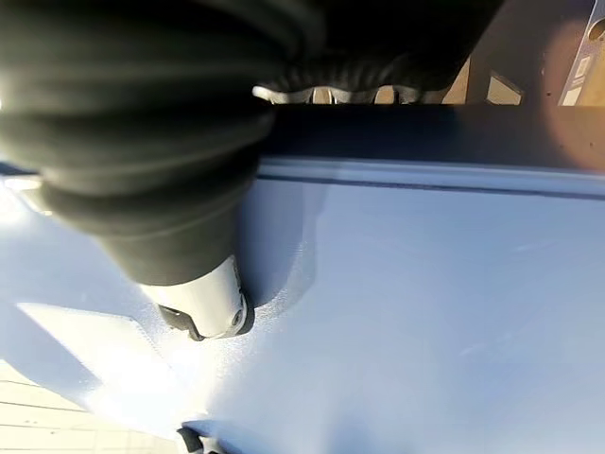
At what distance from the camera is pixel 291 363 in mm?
141

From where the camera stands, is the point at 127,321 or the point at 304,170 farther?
the point at 127,321

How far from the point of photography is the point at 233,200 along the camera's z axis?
7.8 centimetres

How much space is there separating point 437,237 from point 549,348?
0.059 m

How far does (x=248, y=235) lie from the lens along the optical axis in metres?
0.095

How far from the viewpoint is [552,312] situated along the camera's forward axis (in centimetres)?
9.0

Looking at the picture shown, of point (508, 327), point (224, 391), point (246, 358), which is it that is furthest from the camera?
point (224, 391)

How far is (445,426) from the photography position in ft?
0.493

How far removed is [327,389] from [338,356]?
0.104ft

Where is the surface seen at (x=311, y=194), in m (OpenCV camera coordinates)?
(0.006, -0.013, 0.080)

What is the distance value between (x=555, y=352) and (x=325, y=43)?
0.391ft

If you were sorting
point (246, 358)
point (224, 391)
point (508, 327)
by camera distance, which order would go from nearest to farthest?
point (508, 327) → point (246, 358) → point (224, 391)

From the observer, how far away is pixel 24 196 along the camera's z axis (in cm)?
11.3

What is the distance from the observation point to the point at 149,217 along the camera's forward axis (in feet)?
0.243

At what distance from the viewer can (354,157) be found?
0.237ft

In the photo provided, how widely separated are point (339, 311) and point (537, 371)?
74mm

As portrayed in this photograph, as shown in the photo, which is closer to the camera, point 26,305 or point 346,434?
point 26,305

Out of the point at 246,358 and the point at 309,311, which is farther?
the point at 246,358

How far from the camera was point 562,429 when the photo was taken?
0.400ft

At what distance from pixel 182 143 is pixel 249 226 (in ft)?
0.115

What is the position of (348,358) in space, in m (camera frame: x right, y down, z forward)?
(0.027, 0.052, 0.133)

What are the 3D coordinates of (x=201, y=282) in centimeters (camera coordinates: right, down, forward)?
(-2.7, 1.3, 9.5)

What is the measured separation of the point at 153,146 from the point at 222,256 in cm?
4.1
